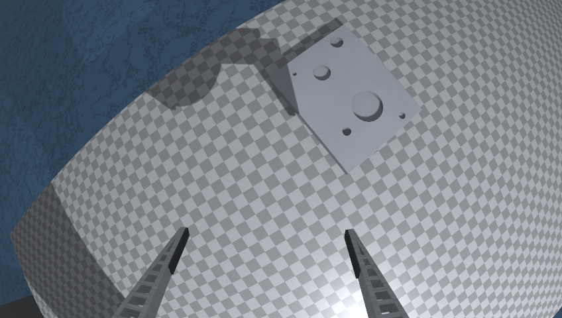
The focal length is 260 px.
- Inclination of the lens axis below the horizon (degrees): 83
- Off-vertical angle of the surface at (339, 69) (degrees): 90
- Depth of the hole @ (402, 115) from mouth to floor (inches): 0.2
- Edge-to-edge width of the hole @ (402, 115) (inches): 0.3
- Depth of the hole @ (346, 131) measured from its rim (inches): 0.3
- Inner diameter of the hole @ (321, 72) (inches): 0.8
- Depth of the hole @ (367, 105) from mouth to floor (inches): 0.3
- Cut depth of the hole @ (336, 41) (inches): 0.3
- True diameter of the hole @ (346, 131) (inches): 0.4
